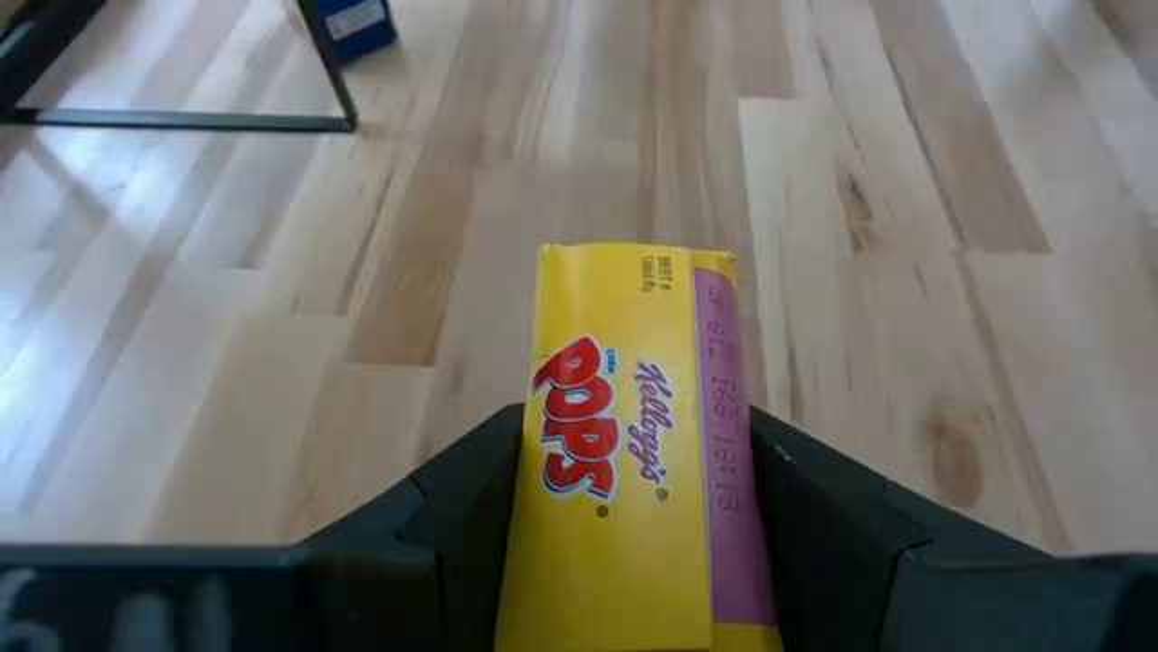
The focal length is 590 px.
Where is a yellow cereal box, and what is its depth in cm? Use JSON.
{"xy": [637, 562], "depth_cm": 7.6}
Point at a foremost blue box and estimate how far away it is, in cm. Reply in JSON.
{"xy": [351, 38], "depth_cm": 33.6}
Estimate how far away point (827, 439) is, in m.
0.219
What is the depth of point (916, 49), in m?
0.342
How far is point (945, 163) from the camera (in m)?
0.294
